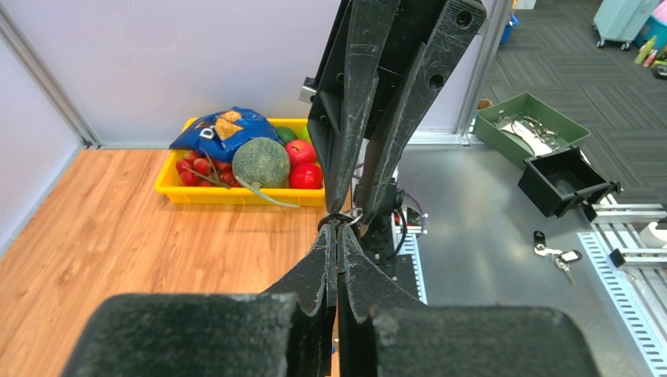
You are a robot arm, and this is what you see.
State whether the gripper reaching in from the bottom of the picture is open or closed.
Closed, or nearly so
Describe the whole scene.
A dark gripper reaches over a work area that is part wood-patterned surface and part grey surface, with another dark gripper-like mechanism coming down from above. A yellow basket of produce and a blue snack bag sits near a pale partition. On the right are a green tray of metal items, a black bin, a set of keys and some metal rails.
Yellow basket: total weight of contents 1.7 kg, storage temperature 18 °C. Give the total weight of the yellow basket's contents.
1.7 kg
Checking: how far is pixel 28,352 from the green tray seen at 535,129? Report lengths in cm. Don't use digits.
one hundred eighteen centimetres
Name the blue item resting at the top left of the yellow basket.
A blue snack bag
